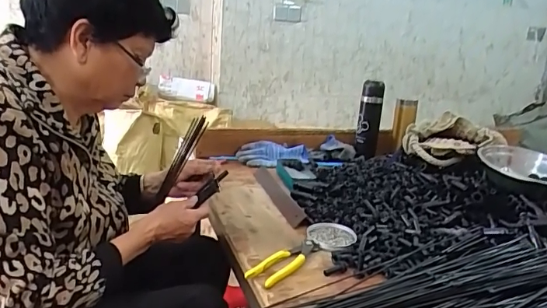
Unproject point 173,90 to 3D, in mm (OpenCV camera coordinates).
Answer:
(-579, -367, 2623)

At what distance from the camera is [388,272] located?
706 millimetres

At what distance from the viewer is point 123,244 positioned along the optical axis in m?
0.734

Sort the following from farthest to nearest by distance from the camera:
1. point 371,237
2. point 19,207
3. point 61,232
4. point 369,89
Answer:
1. point 369,89
2. point 371,237
3. point 61,232
4. point 19,207

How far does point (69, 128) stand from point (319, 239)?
1.505 feet

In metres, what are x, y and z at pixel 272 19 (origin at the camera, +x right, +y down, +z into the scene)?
(-0.007, -0.825, 2.767)

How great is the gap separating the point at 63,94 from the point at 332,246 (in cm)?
51.8

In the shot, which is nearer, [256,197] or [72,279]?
[72,279]

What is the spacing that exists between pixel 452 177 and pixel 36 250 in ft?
2.901

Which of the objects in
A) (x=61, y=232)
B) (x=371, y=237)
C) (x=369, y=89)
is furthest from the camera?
(x=369, y=89)

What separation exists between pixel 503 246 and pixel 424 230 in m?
0.128

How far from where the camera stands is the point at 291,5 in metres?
2.662

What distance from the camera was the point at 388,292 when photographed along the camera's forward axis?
2.017 ft

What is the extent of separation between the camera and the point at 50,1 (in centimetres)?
70.5

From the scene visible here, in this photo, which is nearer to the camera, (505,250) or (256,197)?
(505,250)

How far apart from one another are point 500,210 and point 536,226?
0.123 m

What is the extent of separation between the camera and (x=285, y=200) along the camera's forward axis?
963 mm

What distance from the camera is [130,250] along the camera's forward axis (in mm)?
741

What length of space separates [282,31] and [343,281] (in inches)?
89.19

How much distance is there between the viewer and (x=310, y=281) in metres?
0.680

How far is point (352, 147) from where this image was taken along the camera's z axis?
1260 mm

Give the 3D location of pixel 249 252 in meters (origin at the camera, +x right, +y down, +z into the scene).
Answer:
(-0.042, 0.168, 0.773)

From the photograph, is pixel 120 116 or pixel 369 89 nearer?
pixel 369 89
